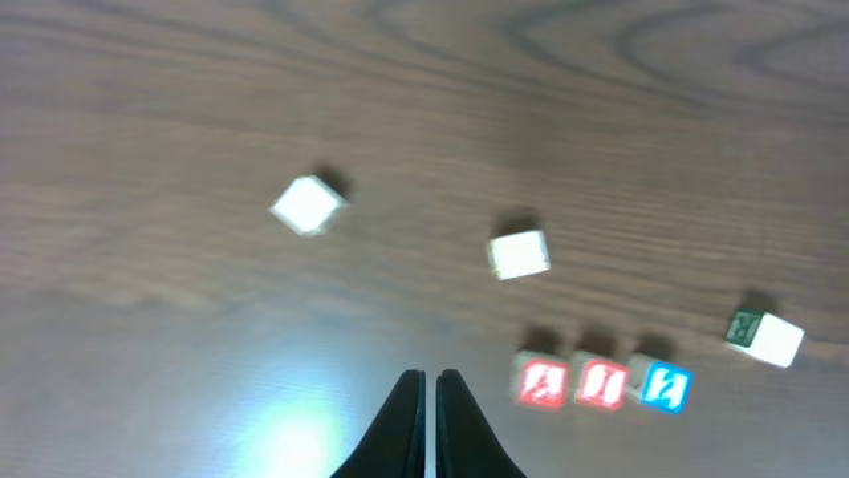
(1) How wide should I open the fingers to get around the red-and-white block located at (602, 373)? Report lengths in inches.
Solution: 1.3 inches.
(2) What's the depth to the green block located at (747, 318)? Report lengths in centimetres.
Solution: 32.3 centimetres.
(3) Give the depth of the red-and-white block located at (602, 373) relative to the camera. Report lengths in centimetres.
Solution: 30.1 centimetres.
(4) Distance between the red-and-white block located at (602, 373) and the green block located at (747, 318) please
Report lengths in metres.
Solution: 0.127 metres.
